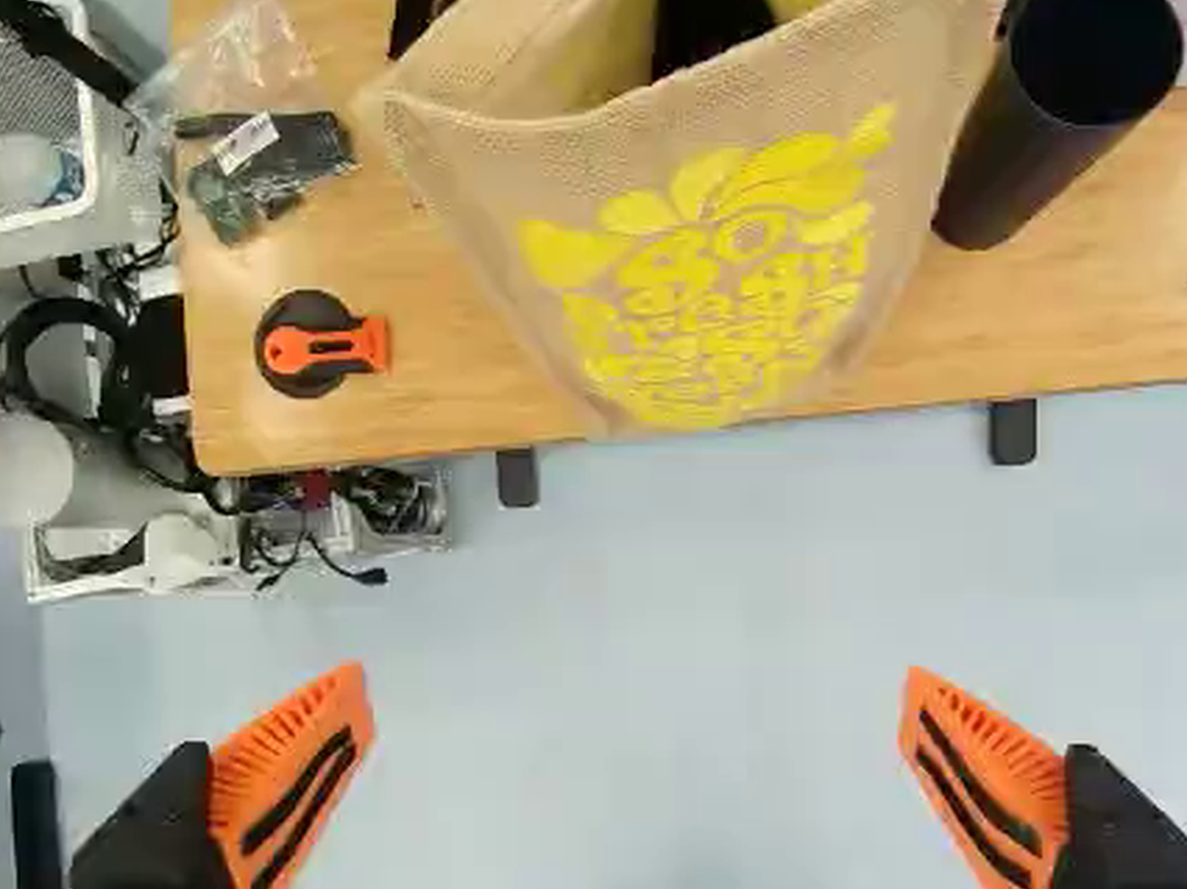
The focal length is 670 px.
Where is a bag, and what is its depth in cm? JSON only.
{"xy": [697, 238], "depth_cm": 27.3}
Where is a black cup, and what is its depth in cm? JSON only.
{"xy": [1093, 51], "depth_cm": 37.3}
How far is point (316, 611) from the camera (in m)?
1.29
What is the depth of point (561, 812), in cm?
123.7
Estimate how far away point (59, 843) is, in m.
1.37
